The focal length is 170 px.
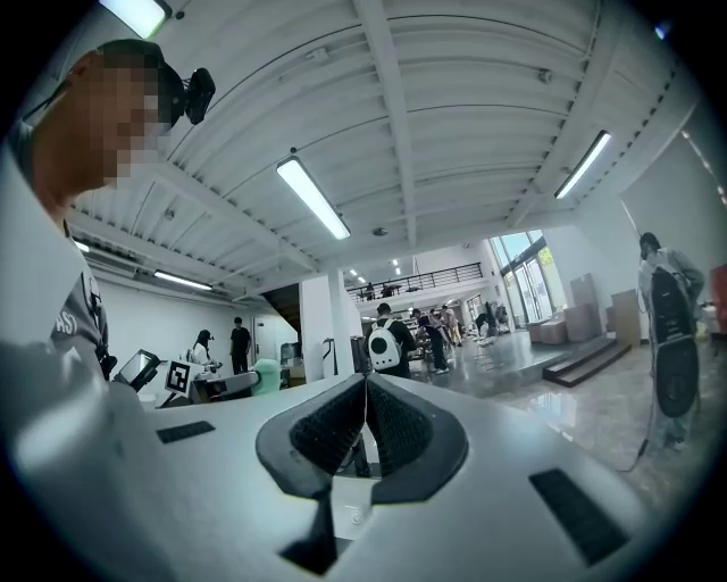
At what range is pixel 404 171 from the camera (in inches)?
54.32

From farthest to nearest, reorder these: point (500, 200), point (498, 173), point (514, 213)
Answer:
point (514, 213)
point (500, 200)
point (498, 173)

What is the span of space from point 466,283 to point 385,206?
4.07 m

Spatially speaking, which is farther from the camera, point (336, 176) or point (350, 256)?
point (350, 256)

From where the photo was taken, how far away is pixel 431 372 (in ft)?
10.96

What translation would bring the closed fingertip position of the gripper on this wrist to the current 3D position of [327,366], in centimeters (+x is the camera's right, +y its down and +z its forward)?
(-76.1, 155.8, 325.4)

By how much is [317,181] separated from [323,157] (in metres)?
0.29

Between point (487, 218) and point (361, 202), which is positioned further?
point (487, 218)

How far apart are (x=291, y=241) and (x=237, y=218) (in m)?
0.94

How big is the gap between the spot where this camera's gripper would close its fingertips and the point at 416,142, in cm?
187.7

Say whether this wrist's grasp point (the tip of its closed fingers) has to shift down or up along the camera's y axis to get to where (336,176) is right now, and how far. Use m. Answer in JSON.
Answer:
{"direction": "up", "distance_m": 1.199}

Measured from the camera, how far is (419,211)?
79.14 inches

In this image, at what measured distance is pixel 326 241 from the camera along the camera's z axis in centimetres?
272.4

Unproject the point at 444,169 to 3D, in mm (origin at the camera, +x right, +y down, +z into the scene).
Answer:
(884, -1319, 1581)

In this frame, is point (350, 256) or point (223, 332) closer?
point (350, 256)

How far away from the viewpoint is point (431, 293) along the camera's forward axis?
494.6 cm

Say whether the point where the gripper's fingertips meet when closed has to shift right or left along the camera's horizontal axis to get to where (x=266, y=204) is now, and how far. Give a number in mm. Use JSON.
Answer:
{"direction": "left", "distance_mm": 1131}

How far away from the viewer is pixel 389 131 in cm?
114.6

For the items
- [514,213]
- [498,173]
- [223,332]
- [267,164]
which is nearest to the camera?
[267,164]

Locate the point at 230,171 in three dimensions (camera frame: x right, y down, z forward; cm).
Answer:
(-126.5, -111.0, 117.9)

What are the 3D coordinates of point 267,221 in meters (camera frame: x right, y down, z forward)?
(-1.273, -0.892, 1.997)

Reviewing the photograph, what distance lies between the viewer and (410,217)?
211.2 centimetres

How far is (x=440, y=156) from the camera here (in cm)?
140.8

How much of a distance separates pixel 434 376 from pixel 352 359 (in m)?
1.64

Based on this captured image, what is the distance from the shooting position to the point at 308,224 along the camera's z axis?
88.23 inches

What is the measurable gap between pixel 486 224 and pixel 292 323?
5163mm

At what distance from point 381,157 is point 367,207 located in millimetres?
724
